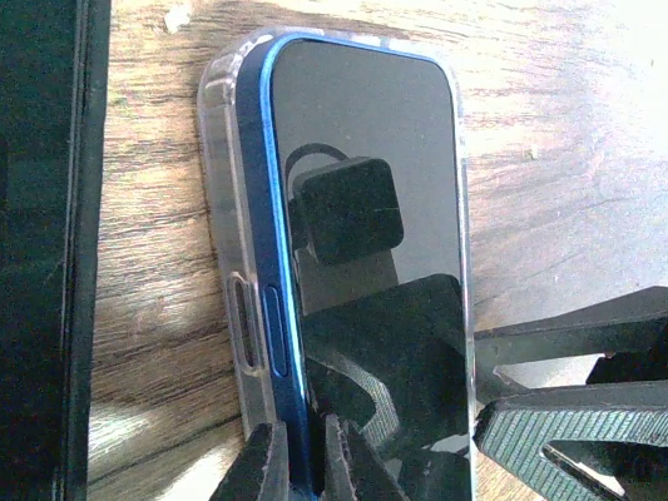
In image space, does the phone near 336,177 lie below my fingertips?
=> No.
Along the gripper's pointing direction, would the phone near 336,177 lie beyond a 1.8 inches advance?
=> No.
